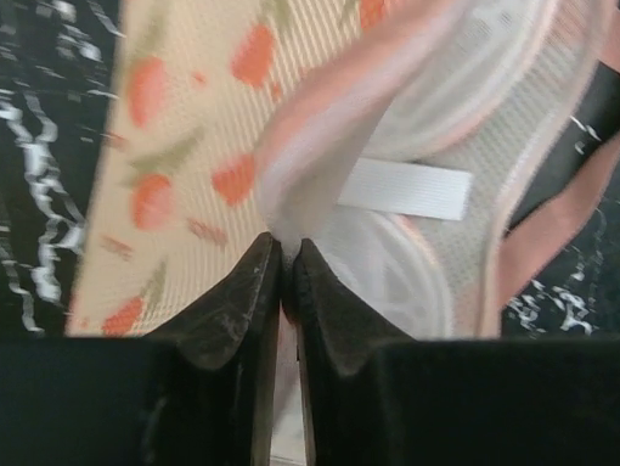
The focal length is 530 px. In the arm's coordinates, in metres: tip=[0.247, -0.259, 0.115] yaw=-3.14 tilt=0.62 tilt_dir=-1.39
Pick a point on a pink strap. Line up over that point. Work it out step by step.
Pink strap: at (536, 240)
Going straight down, the gripper lands at: (318, 162)
Offset right in the picture ≈ 0.099 m
Offset up in the picture ≈ -0.031 m
Picture right, in the arm's axes = (cos(yaw), sin(yaw)) = (cos(-3.14), sin(-3.14)) = (-1.000, -0.002)
Picture up, in the arm's axes = (-sin(yaw), cos(yaw)) = (0.002, -1.000)
Move = offset right × picture right + offset up × picture up = 0.099 × (-1.000, -0.002) + (-0.031) × (0.002, -1.000) = (-0.099, 0.031) m
New position = tip + move = (0.247, -0.259) + (-0.099, 0.031) = (0.148, -0.228) m
Distance to move = √((-0.099)² + 0.031²) = 0.104 m
Lined up before the move (within 0.02 m)? 0.104 ≥ 0.02, so no
